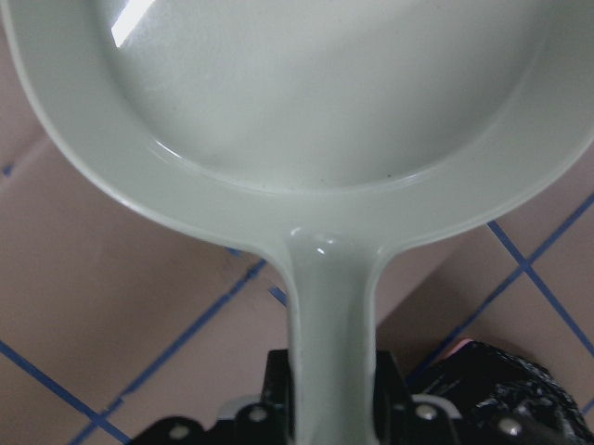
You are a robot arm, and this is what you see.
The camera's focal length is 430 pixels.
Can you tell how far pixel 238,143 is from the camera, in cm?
20.0 cm

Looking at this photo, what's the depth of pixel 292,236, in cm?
16.3 cm

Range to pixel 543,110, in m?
0.188 m

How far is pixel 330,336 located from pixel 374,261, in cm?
3.0 cm

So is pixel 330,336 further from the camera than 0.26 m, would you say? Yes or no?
no

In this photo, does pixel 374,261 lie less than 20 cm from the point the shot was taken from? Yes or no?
yes

